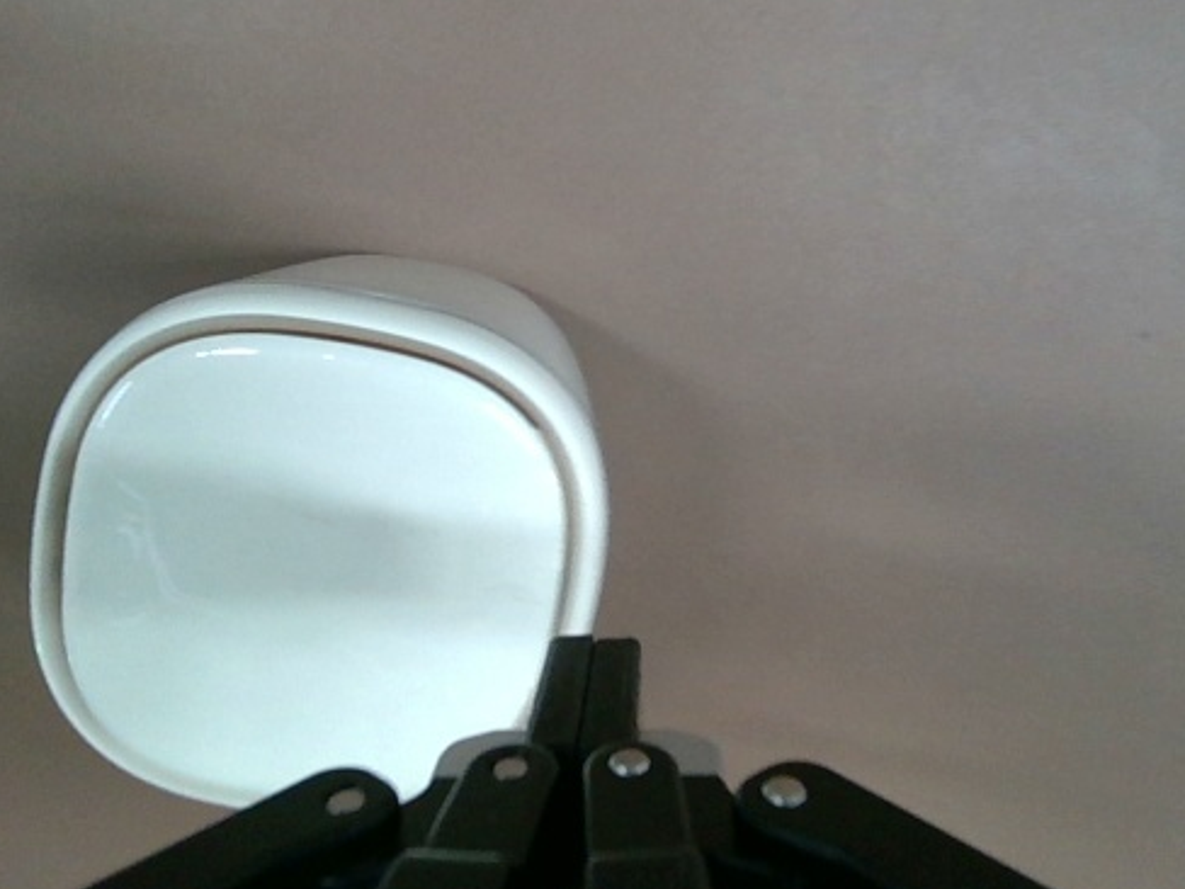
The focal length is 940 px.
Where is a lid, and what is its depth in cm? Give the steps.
Pixel: (324, 501)
Opposite edges: (34, 542), (604, 517)
Size in pixels = sqrt((604 - 34)^2 + (542 - 517)^2) = 571 px
Real size: about 12.7 cm
Distance from the camera = focal length * real size / size in pixels = 940 * 12.7 / 571 = 20.9 cm
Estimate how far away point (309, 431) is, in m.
0.202
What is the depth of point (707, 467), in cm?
35.0
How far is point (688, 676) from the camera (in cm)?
36.6
